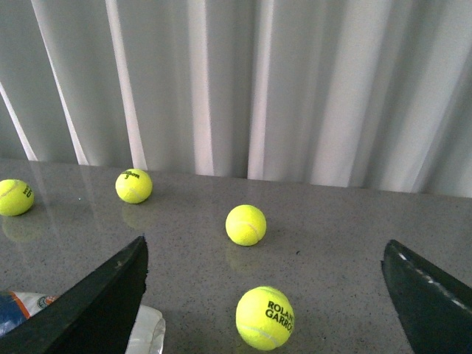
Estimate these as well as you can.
Query: Tell me if the tennis ball at x=264, y=311 is further right than the fingers.
Result: Yep.
Query: Is the tennis ball at x=264, y=311 still farther away than 30 centimetres along the line the tool tip is pointing?
Result: Nope.
